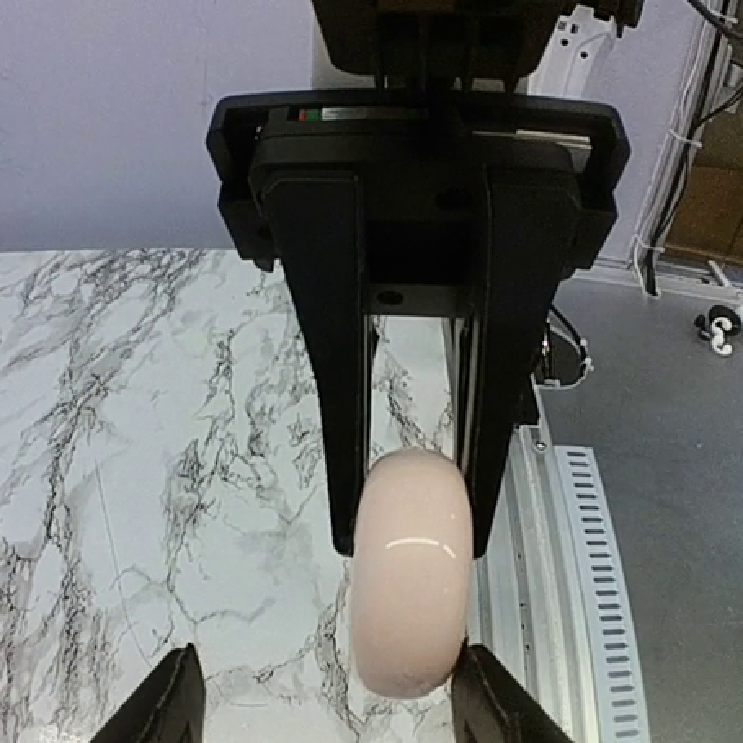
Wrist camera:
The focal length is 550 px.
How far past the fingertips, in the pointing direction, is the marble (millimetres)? About 281 mm along the axis.
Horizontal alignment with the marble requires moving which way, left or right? For the marble, it's left.
